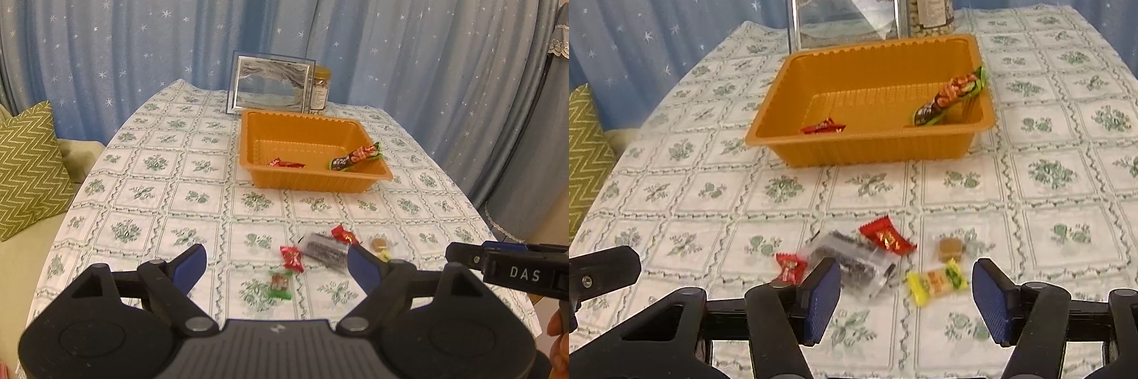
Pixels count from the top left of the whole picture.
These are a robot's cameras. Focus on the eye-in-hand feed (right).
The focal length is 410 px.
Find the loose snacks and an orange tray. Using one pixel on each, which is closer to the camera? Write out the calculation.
Loose snacks: pixel (875, 255), depth ≈ 34.5 cm
Orange tray: pixel (853, 149), depth ≈ 44.5 cm
Depths: 34.5 < 44.5
Answer: loose snacks
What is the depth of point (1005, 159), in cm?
45.0
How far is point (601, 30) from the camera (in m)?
0.921
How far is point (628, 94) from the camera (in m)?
1.067
